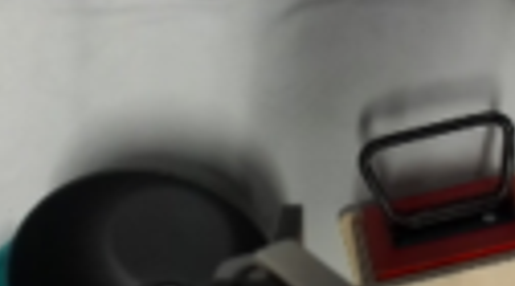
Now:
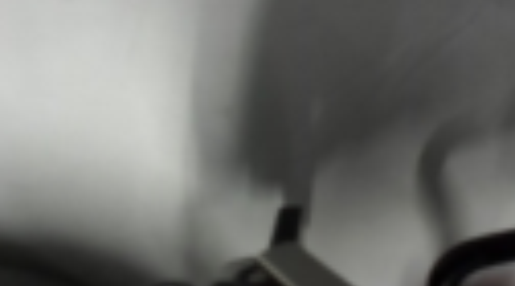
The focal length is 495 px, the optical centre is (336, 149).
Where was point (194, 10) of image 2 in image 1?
[255, 49]
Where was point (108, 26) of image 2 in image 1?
[222, 58]
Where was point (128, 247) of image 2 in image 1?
[226, 158]
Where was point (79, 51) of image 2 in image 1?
[211, 68]
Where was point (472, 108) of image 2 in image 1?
[372, 83]
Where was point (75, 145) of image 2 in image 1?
[206, 109]
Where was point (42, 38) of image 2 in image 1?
[197, 64]
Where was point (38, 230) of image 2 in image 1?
[187, 151]
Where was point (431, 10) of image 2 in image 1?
[348, 43]
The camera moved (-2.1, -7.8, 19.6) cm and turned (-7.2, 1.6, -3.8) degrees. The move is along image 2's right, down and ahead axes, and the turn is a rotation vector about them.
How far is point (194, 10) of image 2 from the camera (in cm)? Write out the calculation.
Same point in image 1: (255, 49)
Lens distortion: small
Corrected for the turn = (255, 49) rotated by (7.2, -1.6, 3.8) degrees = (247, -24)
Shift in x = 247 − 194 = 53 px
Pixels from centre = 247 − 336 = -89 px
Depth = (focal length × move right − pixels from centre × move ahead) / shift = (495 × (-2.1) − (-89) × 19.6) / 53 = (-1039.5 − (-1744.4)) / 53 = 704.9 / 53 = 13.3 cm
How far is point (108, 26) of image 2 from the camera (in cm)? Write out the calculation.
Same point in image 1: (222, 58)
Lens distortion: small
Corrected for the turn = (222, 58) rotated by (7.2, -1.6, 3.8) degrees = (212, -17)
Shift in x = 212 − 108 = 104 px
Pixels from centre = 212 − 336 = -124 px
Depth = (focal length × move right − pixels from centre × move ahead) / shift = (495 × (-2.1) − (-124) × 19.6) / 104 = (-1039.5 − (-2430.4)) / 104 = 1390.9 / 104 = 13.4 cm
